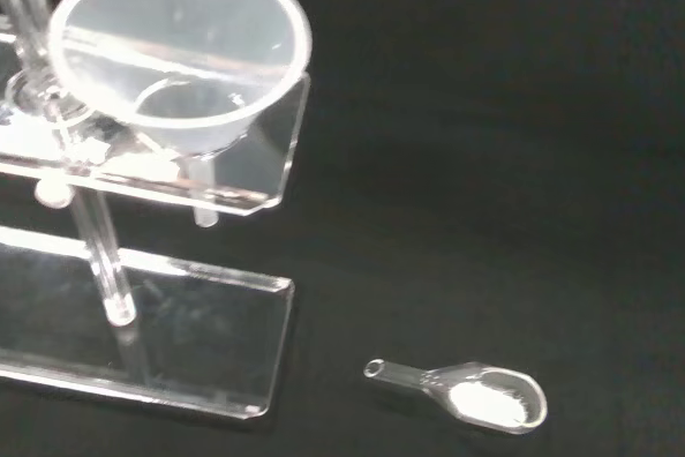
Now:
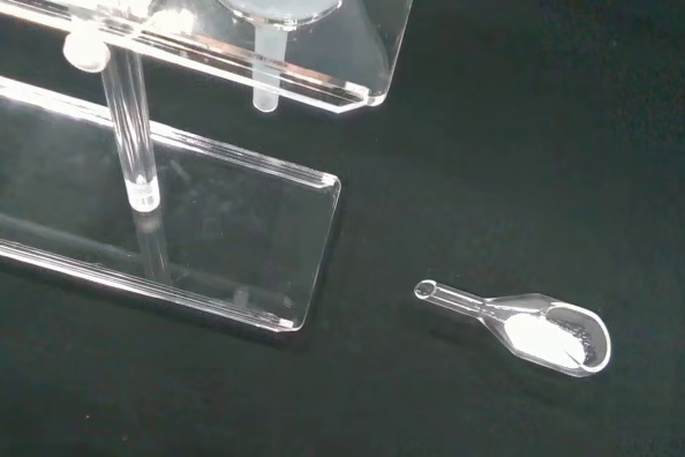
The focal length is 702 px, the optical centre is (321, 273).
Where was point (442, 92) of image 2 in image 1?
[377, 202]
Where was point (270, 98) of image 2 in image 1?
[210, 214]
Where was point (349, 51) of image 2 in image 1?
[255, 170]
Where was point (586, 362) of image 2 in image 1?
[526, 421]
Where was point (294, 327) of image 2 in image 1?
[260, 412]
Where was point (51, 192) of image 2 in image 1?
[42, 317]
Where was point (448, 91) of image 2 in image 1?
[382, 200]
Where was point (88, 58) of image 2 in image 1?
[56, 197]
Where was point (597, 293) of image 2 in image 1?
[530, 358]
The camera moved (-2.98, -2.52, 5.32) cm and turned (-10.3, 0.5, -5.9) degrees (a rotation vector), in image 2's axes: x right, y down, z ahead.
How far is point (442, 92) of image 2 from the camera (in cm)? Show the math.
Same point in image 1: (377, 202)
Lens distortion: small
Without the rotation = (377, 202) rotated by (10.3, -0.5, 5.9) degrees = (387, 77)
Parallax in x = 387 - 442 = -55 px
Pixels from centre = 387 - 321 = 66 px
Depth = (focal length * move right - pixels from centre * move ahead) / parallax = (702 * (-2.98) - 66 * 5.32) / (-55) = (-2091.96 - 351.12) / (-55) = -2443.08 / (-55) = 44.4 cm
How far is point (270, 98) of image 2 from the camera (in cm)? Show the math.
Same point in image 1: (210, 214)
Lens distortion: small
Without the rotation = (210, 214) rotated by (10.3, -0.5, 5.9) degrees = (213, 72)
Parallax in x = 213 - 270 = -57 px
Pixels from centre = 213 - 321 = -108 px
Depth = (focal length * move right - pixels from centre * move ahead) / parallax = (702 * (-2.98) - (-108) * 5.32) / (-57) = (-2091.96 - (-574.56)) / (-57) = -1517.4 / (-57) = 26.6 cm
